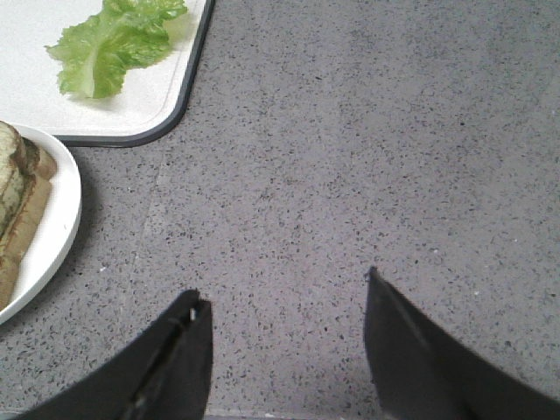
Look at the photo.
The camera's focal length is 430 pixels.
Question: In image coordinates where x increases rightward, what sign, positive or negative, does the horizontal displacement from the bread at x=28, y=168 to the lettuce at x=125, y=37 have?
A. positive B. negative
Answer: A. positive

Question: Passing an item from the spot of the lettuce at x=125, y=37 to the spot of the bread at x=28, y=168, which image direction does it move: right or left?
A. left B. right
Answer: A. left

